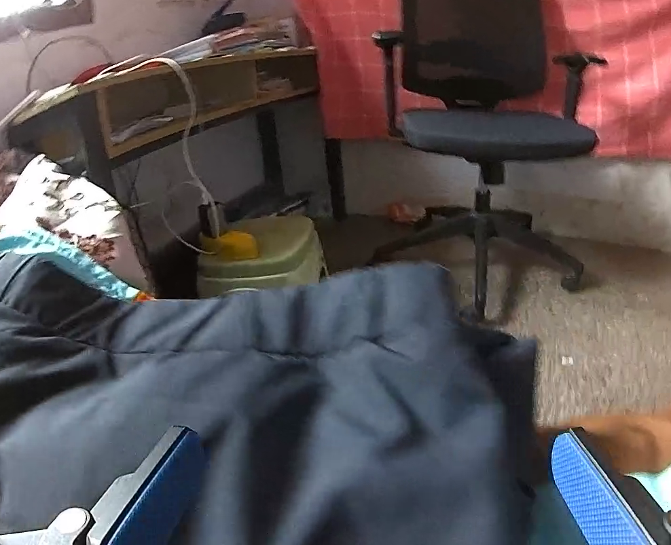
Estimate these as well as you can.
far object point (187, 106) vs point (669, 120): Point (669, 120).
camera-to-point (297, 67) distance: 124 cm.
point (377, 131) distance from the office chair at (487, 89): 44 cm.
real distance point (669, 120) to the pink cloth at (555, 22): 51 cm.
